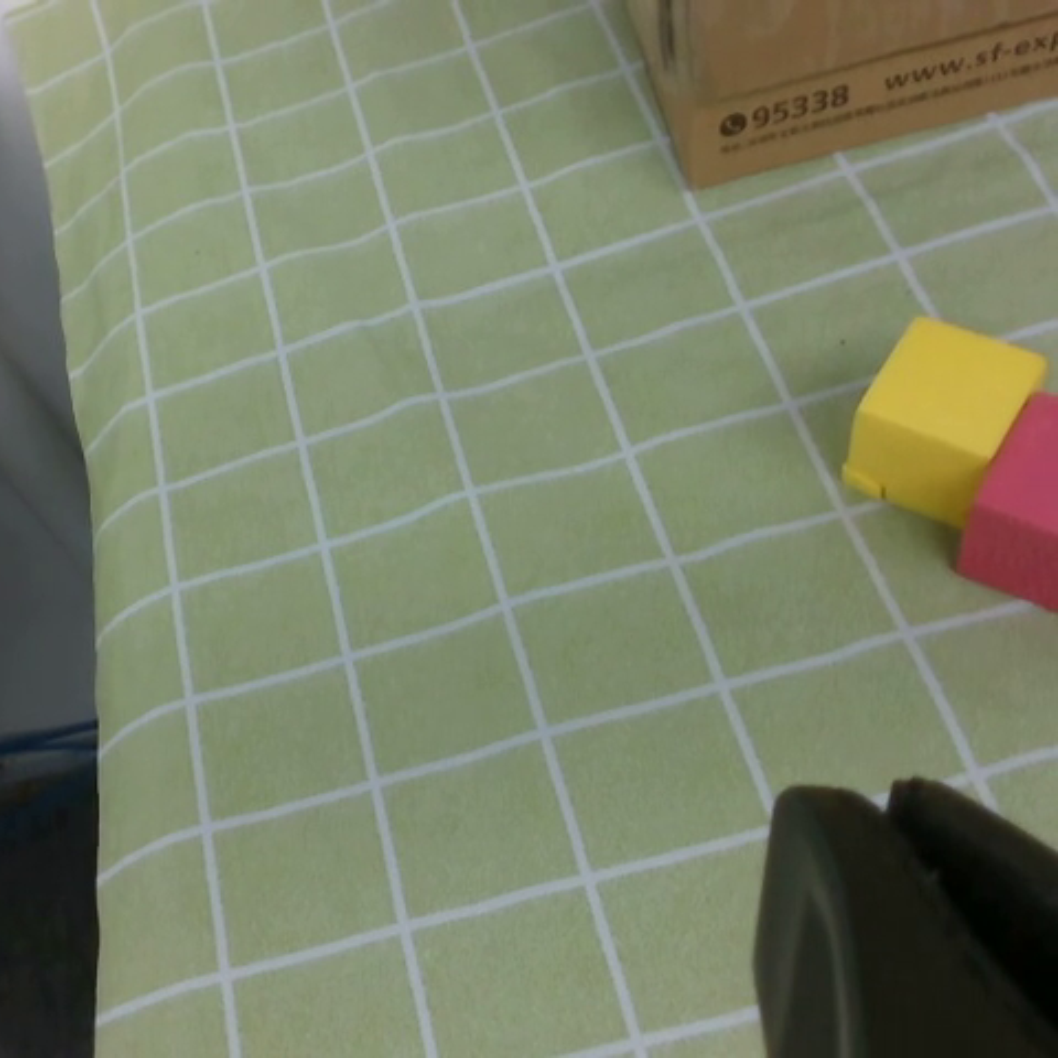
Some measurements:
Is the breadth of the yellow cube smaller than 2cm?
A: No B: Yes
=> A: No
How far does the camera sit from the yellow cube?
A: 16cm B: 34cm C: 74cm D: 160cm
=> B: 34cm
